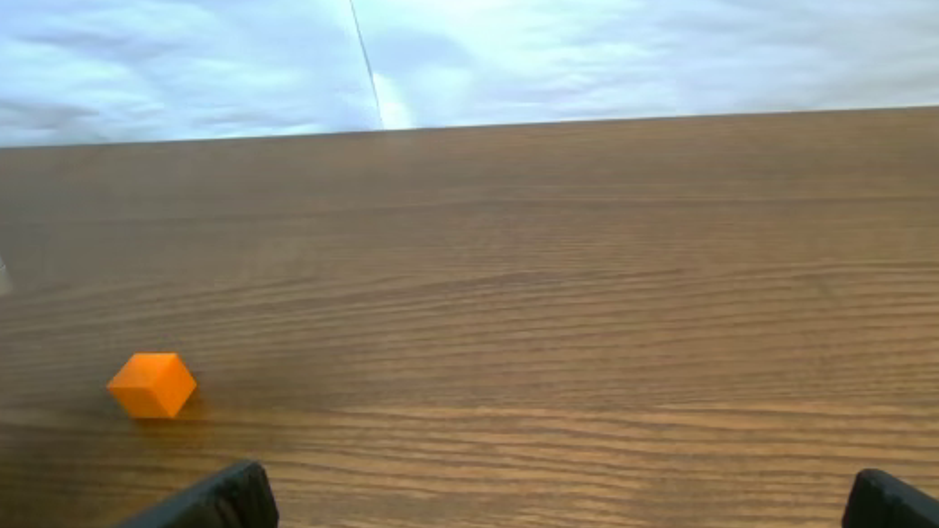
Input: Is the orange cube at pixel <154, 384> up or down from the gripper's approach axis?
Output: down
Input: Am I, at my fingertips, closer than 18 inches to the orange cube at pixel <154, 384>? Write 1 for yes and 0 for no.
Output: 1
